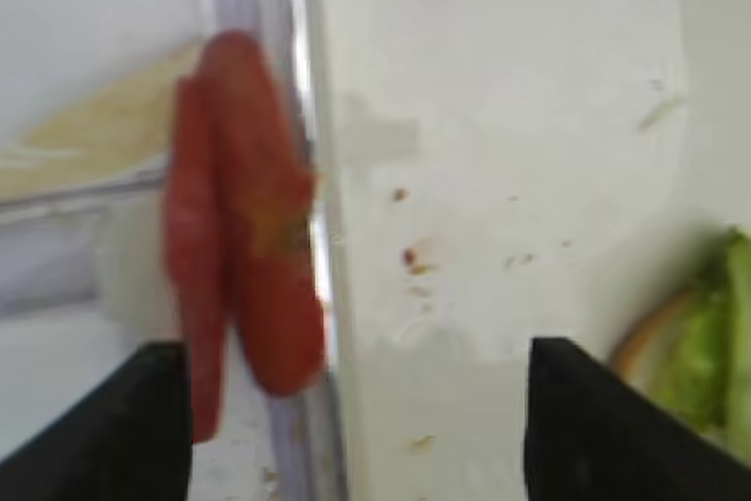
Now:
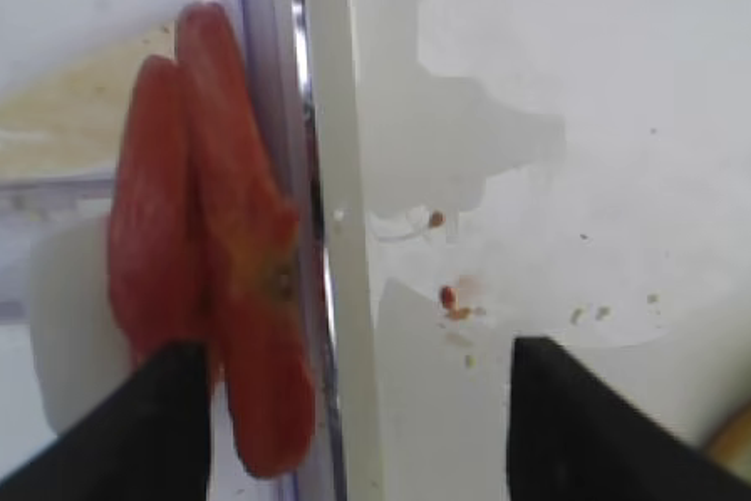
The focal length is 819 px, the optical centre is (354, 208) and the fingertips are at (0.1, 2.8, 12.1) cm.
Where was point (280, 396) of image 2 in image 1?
[302, 322]
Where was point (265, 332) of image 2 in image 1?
[288, 275]
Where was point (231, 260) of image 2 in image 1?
[254, 227]
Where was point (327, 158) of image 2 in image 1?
[320, 149]
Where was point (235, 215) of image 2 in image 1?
[263, 187]
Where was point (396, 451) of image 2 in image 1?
[372, 390]
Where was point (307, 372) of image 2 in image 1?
[319, 306]
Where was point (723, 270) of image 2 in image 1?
[617, 217]
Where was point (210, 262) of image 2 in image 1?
[232, 234]
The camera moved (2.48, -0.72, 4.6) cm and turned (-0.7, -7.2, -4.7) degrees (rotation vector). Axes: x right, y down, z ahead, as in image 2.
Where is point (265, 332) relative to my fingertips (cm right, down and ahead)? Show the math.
Match in image 1: (288, 275)
Lens distortion: small
With the camera's turn undone = (288, 275) rotated by (0.7, 7.2, 4.7) degrees = (386, 263)
Parallax in x = 386 - 265 = 121 px
Pixels from centre = 386 - 354 = 32 px
Depth = (focal length * move right - pixels from centre * move ahead) / parallax = (819 * 2.48 - 32 * 4.6) / 121 = (2031.12 - 147.2) / 121 = 1883.92 / 121 = 15.6 cm
Right of the camera = (x - centre x) * depth / focal length = (265 - 354) * 15.6 / 819 = -1.7 cm
Down from the camera = (y - centre y) * depth / focal length = (332 - 208) * 15.6 / 819 = 2.4 cm
From the fingertips = (right, down, depth) - fingertips = (-1.7, 2.4, 15.6) - (0.1, 2.8, 12.1) = (-1.8, -0.4, 3.5) cm
Would the fingertips close on that exact spot? no
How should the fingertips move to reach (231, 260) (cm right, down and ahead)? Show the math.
Match in image 1: (254, 227)
Lens distortion: small
With the camera's turn undone = (254, 227) rotated by (0.7, 7.2, 4.7) degrees = (357, 213)
Parallax in x = 357 - 231 = 126 px
Pixels from centre = 357 - 354 = 3 px
Depth = (focal length * move right - pixels from centre * move ahead) / parallax = (819 * 2.48 - 3 * 4.6) / 126 = (2031.12 - 13.8) / 126 = 2017.32 / 126 = 16.0 cm
Right of the camera = (x - centre x) * depth / focal length = (231 - 354) * 16.0 / 819 = -2.4 cm
Down from the camera = (y - centre y) * depth / focal length = (260 - 208) * 16.0 / 819 = 1.0 cm
From the fingertips = (right, down, depth) - fingertips = (-2.4, 1.0, 16.0) - (0.1, 2.8, 12.1) = (-2.5, -1.8, 3.9) cm
Would the fingertips close on that exact spot? no
